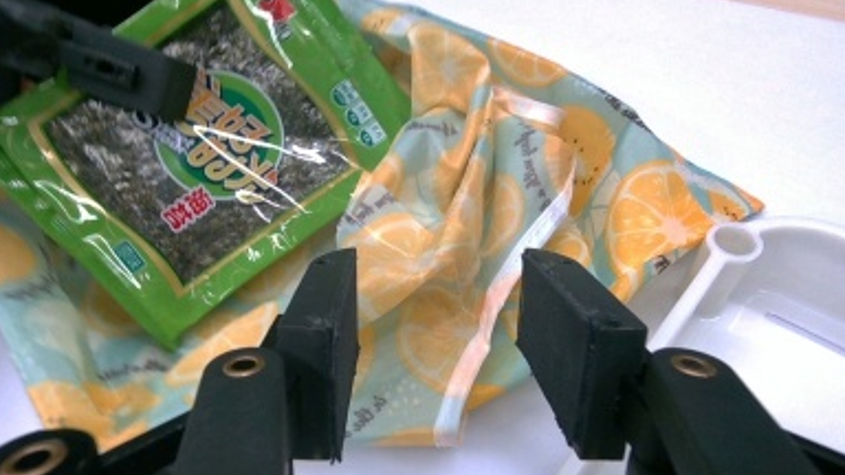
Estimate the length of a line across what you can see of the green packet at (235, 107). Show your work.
Physical size ~ 14.5 cm
Edge pixels: (62, 245), (345, 21)
Size in the image = sqrt((345 - 62)**2 + (245 - 21)**2) = 361 px
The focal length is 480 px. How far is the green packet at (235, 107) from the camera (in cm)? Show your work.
Distance from the camera = focal length * physical size / size in the image = 480 * 14.5 / 361 = 19.3 cm
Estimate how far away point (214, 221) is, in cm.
20.0
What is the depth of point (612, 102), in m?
0.191
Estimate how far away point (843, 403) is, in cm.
15.7
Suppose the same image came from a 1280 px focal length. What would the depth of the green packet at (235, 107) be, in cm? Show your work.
Distance from the camera = focal length * physical size / size in the image = 1280 * 14.5 / 361 = 51.4 cm
